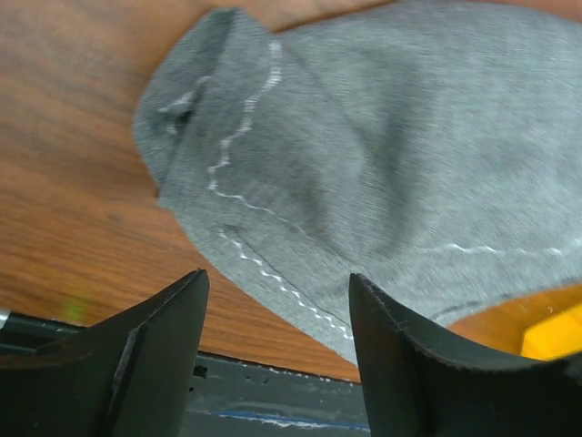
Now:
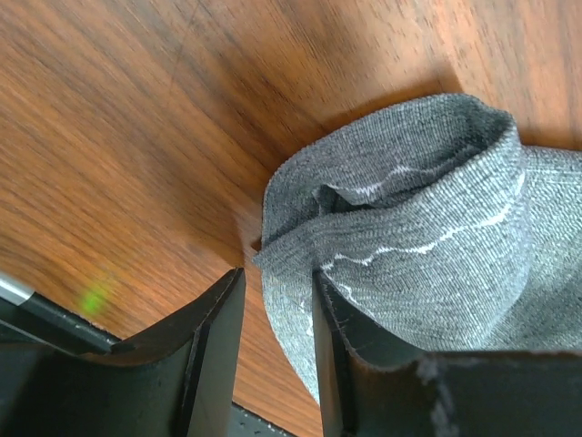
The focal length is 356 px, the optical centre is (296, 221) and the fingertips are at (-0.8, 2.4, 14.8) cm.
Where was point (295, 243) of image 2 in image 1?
[179, 175]
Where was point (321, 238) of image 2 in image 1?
[192, 161]
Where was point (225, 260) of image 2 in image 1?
[142, 217]
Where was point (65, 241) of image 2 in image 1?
[13, 253]
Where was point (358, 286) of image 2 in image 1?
[240, 188]
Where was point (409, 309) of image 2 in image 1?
[278, 185]
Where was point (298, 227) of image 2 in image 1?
[174, 161]
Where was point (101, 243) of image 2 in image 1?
[41, 242]
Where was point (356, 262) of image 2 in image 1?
[221, 165]
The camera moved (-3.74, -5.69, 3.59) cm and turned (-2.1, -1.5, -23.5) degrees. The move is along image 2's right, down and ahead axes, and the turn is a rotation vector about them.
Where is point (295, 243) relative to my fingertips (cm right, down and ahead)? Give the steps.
Same point in image 1: (179, 175)
Lens distortion: small
With the camera's turn undone = (179, 175) rotated by (2.1, 1.5, 23.5) degrees = (219, 121)
Parallax in y = 121 - 243 = -122 px
Pixels from centre = 121 - 221 = -100 px
Depth = (focal length * move down - pixels from centre * move ahead) / parallax = (356 * (-5.69) - (-100) * 3.59) / (-122) = (-2025.64 - (-359)) / (-122) = -1666.64 / (-122) = 13.7 cm
Right of the camera = (x - centre x) * depth / focal length = (295 - 296) * 13.7 / 356 = 0.0 cm
Down from the camera = (y - centre y) * depth / focal length = (243 - 221) * 13.7 / 356 = 0.8 cm
Offset = (right, down, depth) - fingertips = (0.0, 0.8, 13.7) - (-0.8, 2.4, 14.8) = (0.8, -1.6, -1.1) cm
Between the fingers? no
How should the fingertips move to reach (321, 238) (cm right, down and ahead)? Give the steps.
Same point in image 1: (192, 161)
Lens distortion: small
With the camera's turn undone = (192, 161) rotated by (2.1, 1.5, 23.5) degrees = (236, 113)
Parallax in y = 113 - 238 = -125 px
Pixels from centre = 113 - 221 = -108 px
Depth = (focal length * move down - pixels from centre * move ahead) / parallax = (356 * (-5.69) - (-108) * 3.59) / (-125) = (-2025.64 - (-387.72)) / (-125) = -1637.92 / (-125) = 13.1 cm
Right of the camera = (x - centre x) * depth / focal length = (321 - 296) * 13.1 / 356 = 0.9 cm
Down from the camera = (y - centre y) * depth / focal length = (238 - 221) * 13.1 / 356 = 0.6 cm
Offset = (right, down, depth) - fingertips = (0.9, 0.6, 13.1) - (-0.8, 2.4, 14.8) = (1.7, -1.8, -1.7) cm
Between the fingers? no
